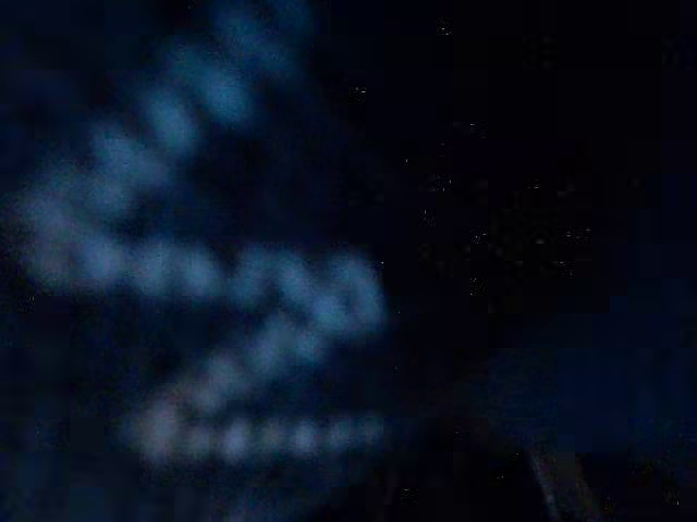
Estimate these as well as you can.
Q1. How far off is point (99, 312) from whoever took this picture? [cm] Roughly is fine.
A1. roughly 6 cm

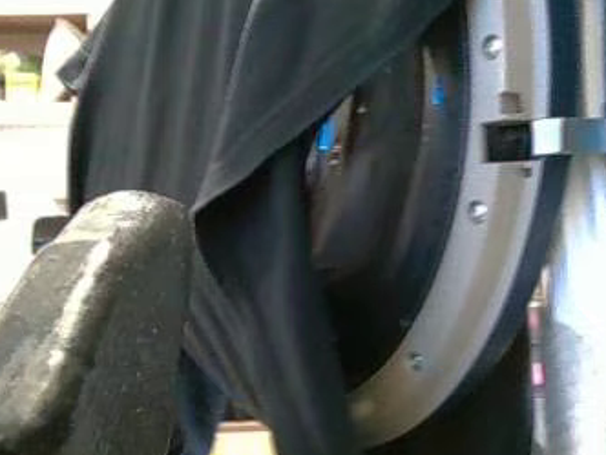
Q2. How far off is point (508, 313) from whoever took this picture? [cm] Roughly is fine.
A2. roughly 32 cm

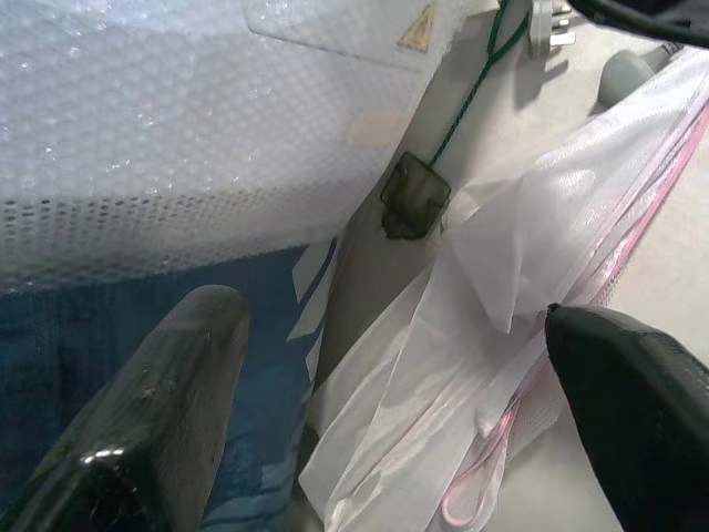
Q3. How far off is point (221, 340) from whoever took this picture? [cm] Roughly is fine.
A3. roughly 8 cm

